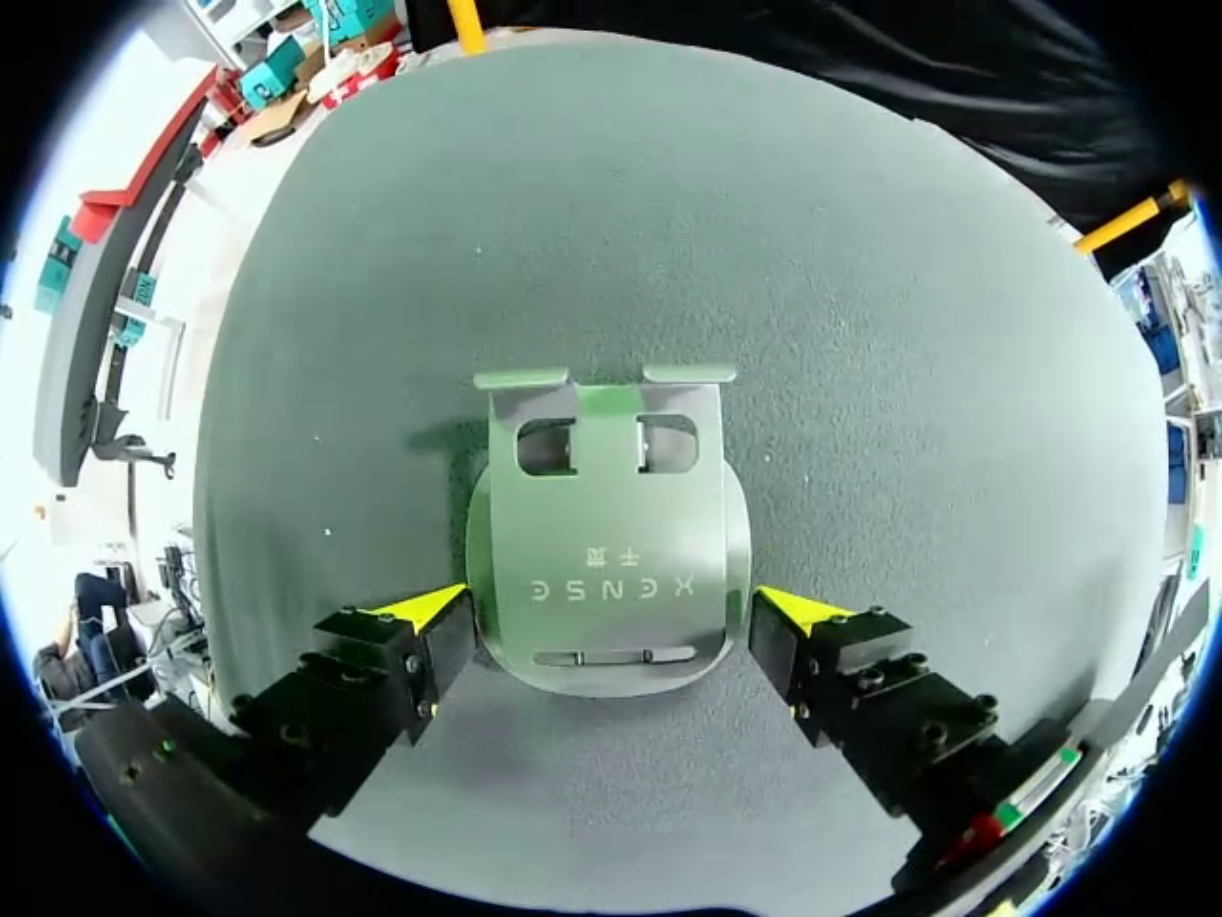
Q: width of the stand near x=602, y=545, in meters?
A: 0.082 m.
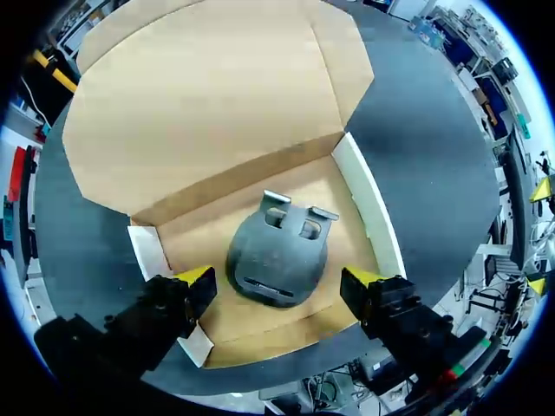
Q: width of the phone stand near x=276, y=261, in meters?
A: 0.077 m.
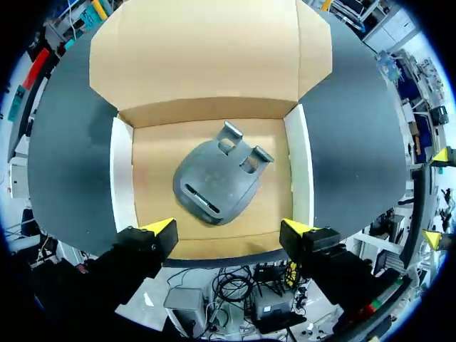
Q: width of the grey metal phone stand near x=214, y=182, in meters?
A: 0.076 m.
